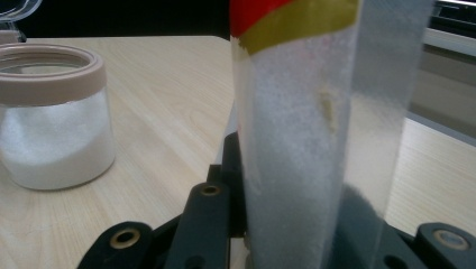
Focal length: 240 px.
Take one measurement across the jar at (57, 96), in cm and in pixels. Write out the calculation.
Physical span ~ 11.4 cm
Edges: (57, 45), (57, 189)
Span in the image = 189 - 45 = 144 px
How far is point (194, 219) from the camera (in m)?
0.063
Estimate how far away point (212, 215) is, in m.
0.064
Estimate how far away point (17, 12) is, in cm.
18.8
